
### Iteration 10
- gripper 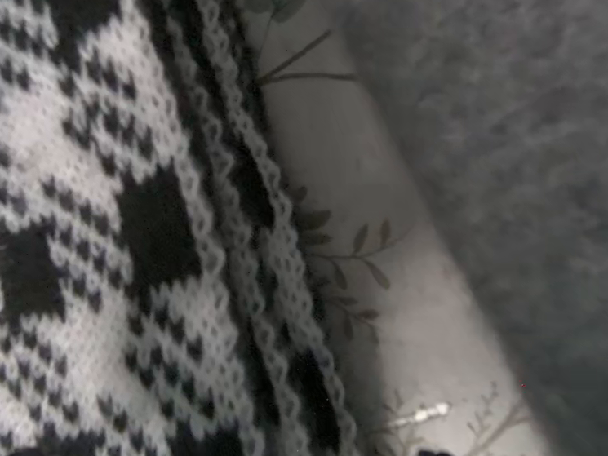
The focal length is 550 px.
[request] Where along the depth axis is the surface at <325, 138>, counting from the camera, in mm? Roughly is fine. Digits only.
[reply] 134
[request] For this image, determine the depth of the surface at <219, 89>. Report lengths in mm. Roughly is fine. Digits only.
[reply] 108
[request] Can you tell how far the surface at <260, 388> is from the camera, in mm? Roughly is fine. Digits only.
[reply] 107

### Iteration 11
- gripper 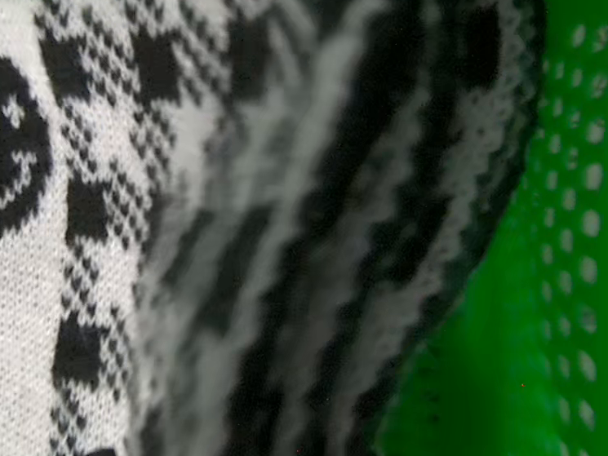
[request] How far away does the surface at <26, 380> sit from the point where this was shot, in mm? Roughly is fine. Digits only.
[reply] 177
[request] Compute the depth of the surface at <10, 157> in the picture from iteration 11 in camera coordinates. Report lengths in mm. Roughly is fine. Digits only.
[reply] 170
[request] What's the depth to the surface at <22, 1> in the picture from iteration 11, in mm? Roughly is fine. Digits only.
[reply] 154
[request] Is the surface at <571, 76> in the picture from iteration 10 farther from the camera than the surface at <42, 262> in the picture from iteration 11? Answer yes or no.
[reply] No
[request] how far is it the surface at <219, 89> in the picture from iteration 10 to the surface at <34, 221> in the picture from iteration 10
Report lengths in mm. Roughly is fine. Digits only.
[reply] 47
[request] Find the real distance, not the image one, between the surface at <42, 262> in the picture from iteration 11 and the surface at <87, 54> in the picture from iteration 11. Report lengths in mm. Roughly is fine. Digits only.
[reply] 65
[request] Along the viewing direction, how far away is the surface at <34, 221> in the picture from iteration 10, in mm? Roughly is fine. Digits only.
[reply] 110
